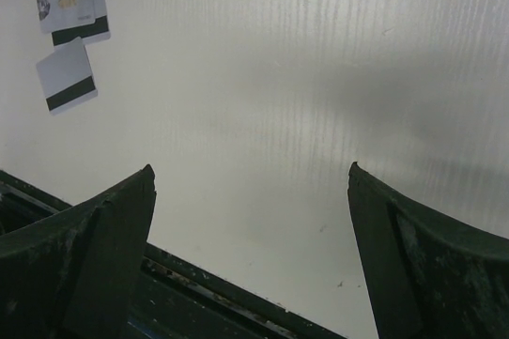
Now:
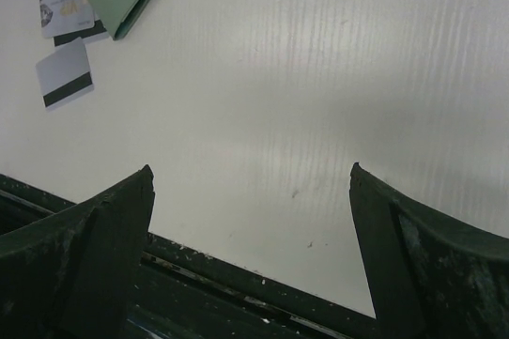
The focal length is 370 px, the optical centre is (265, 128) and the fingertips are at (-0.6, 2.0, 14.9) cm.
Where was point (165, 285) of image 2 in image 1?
[182, 305]
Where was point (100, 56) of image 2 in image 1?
[102, 58]
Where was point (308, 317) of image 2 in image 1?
out of view
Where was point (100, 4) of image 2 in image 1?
out of view
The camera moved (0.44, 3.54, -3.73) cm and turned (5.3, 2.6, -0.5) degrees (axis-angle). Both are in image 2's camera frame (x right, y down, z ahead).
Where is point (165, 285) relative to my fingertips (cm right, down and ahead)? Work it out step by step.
Same point in image 1: (182, 305)
Lens distortion: small
Corrected for the turn = (182, 305) rotated by (-5.3, -2.6, 0.5) degrees = (158, 351)
Shift in y = 351 - 285 = 66 px
Pixels from centre = 351 - 128 = 223 px
Depth = (focal length · move down - pixels from centre · move ahead) / shift = (370 · 3.54 - 223 · (-3.73)) / 66 = (1309.8 - (-831.79)) / 66 = 2141.59 / 66 = 32.4 cm
Right of the camera ≈ -8.8 cm
Down from the camera ≈ 13.9 cm
From the fingertips = (right, down, depth) - fingertips = (-8.8, 13.9, 32.4) - (-0.6, 2.0, 14.9) = (-8.2, 11.9, 17.5) cm
Would closing now pinch that exact spot? no
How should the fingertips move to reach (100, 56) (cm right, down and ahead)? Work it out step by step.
Same point in image 1: (102, 58)
Lens distortion: small
Corrected for the turn = (102, 58) rotated by (-5.3, -2.6, 0.5) degrees = (84, 90)
Shift in y = 90 - 56 = 34 px
Pixels from centre = 90 - 128 = -38 px
Depth = (focal length · move down - pixels from centre · move ahead) / shift = (370 · 3.54 - (-38) · (-3.73)) / 34 = (1309.8 - 141.74) / 34 = 1168.06 / 34 = 34.4 cm
Right of the camera = (x - centre x) · depth / focal length = (100 - 265) · 34.4 / 370 = -15.3 cm
Down from the camera = (y - centre y) · depth / focal length = (56 - 128) · 34.4 / 370 = -6.7 cm
From the fingertips = (right, down, depth) - fingertips = (-15.3, -6.7, 34.4) - (-0.6, 2.0, 14.9) = (-14.7, -8.7, 19.5) cm
Would closing now pinch that exact spot? no
